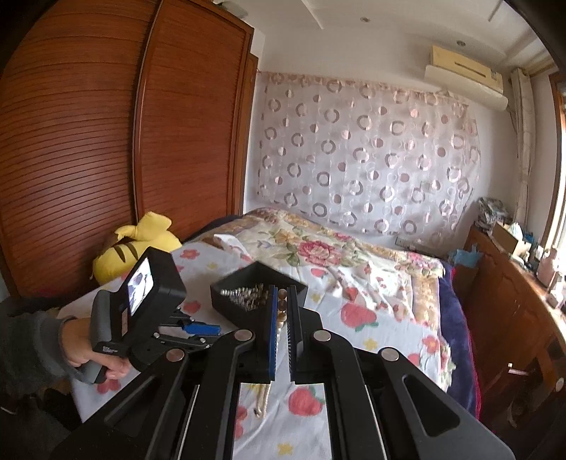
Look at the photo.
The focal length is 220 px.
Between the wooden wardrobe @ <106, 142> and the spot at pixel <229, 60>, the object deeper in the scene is the spot at pixel <229, 60>.
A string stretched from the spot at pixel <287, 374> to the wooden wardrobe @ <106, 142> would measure 38.9 inches.
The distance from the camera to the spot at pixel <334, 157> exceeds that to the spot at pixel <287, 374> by 66.3 inches.
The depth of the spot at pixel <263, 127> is 84.5 inches.
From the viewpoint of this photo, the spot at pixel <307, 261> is 43.2 inches away.
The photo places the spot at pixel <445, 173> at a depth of 59.2 inches.
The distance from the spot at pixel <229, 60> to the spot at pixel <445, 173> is 76.5 inches.
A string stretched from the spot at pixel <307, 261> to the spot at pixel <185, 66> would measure 46.9 inches.
